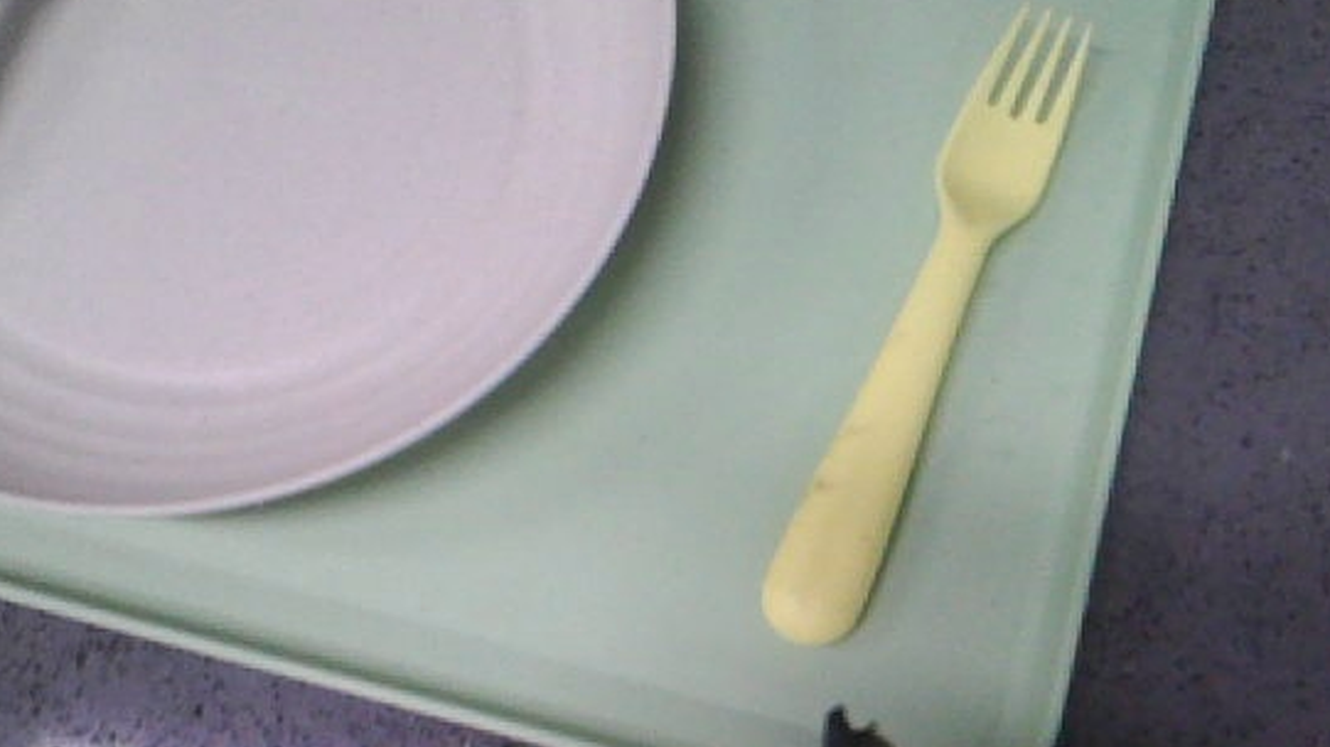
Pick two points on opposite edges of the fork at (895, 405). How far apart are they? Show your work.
Physical span: about 16.4 cm
Endpoints: (797, 642), (1051, 30)
Span in the image = sqrt((1051 - 797)^2 + (642 - 30)^2) = 663 px
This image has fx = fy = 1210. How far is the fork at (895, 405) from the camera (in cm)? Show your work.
Depth = focal length * physical span / span in the image = 1210 * 16.4 / 663 = 29.9 cm
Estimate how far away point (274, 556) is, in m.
0.278
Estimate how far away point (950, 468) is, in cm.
27.9
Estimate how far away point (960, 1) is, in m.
0.301
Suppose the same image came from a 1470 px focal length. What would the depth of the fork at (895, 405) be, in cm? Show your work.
Depth = focal length * physical span / span in the image = 1470 * 16.4 / 663 = 36.4 cm
